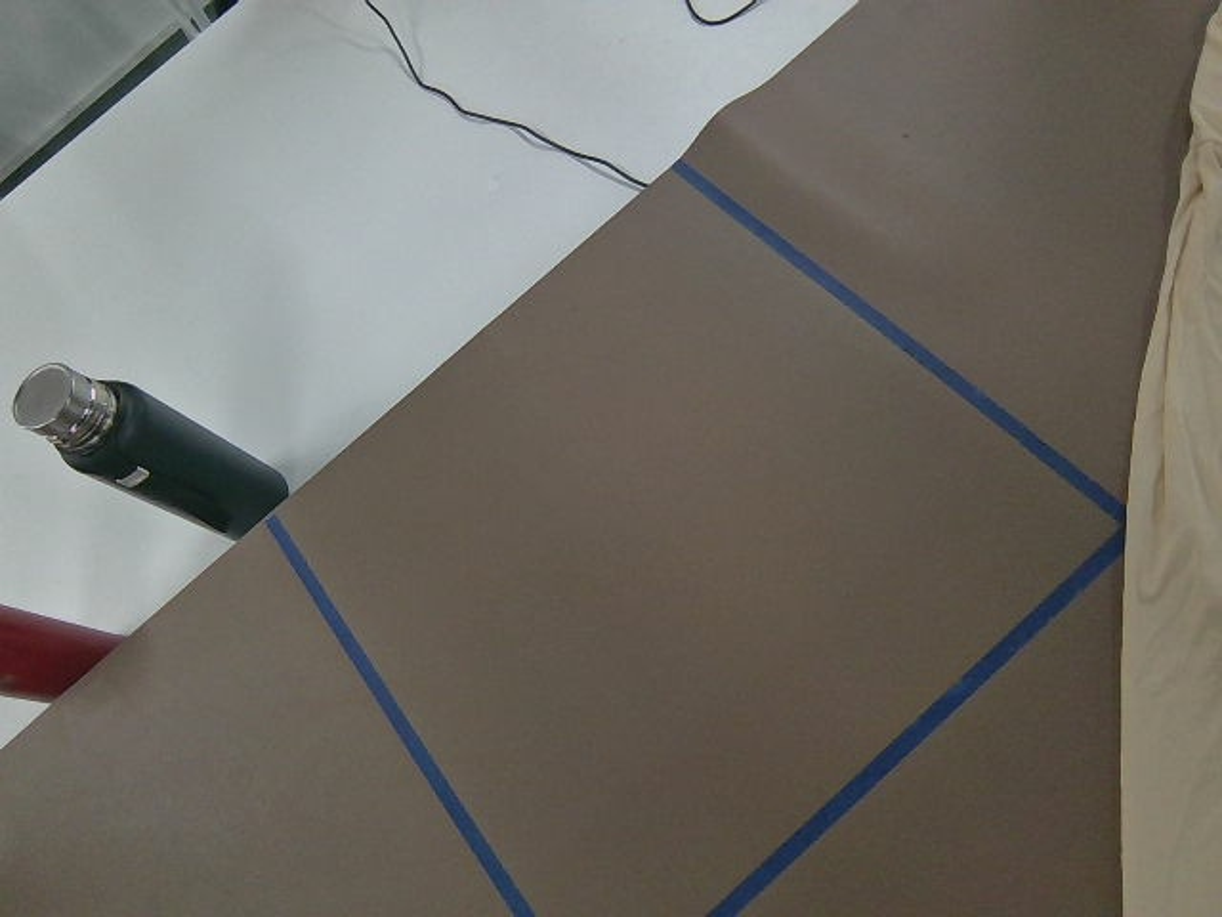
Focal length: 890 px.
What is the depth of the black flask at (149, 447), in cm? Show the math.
Actual size ≈ 6.5 cm
Edge pixels: (128, 491), (169, 409)
Size in the image = sqrt((169 - 128)^2 + (491 - 409)^2) = 92 px
Distance = focal length * actual size / size in the image = 890 * 6.5 / 92 = 62.9 cm
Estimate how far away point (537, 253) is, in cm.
80.9
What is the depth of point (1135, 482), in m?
0.502
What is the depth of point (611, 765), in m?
0.523
